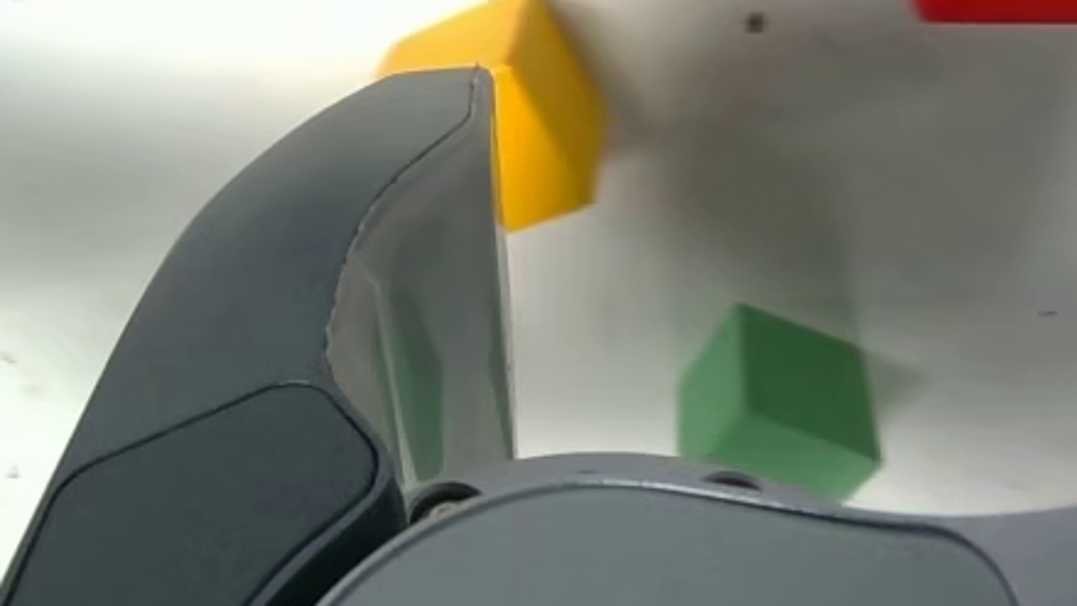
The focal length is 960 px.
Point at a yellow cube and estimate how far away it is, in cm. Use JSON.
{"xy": [550, 114], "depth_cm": 20.5}
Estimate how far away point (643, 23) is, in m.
0.227
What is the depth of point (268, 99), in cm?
25.9
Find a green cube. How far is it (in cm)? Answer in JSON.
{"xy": [774, 398], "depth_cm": 24.7}
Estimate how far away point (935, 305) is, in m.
0.260
